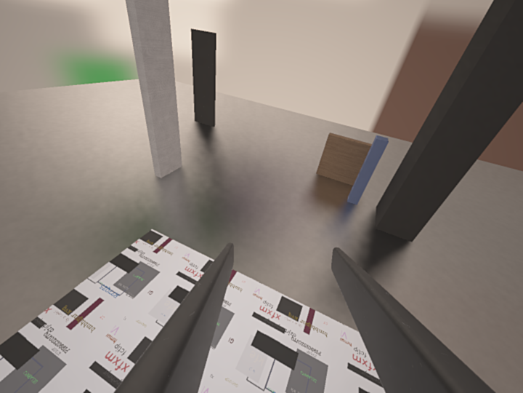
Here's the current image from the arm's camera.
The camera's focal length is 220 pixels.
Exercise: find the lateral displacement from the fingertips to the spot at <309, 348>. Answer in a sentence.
Taken left-right from the claw, the spot at <309, 348> is located 0.064 m to the right.
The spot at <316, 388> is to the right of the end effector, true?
yes
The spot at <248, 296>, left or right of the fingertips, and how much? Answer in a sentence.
With respect to the gripper tips, the lateral displacement of the spot at <248, 296> is 0.051 m to the left.
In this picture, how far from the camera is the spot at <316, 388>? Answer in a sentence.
The camera is separated from the spot at <316, 388> by 0.344 m.
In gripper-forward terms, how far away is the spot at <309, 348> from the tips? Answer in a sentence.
To be level with the spot at <309, 348>, the gripper must still advance 0.202 m.
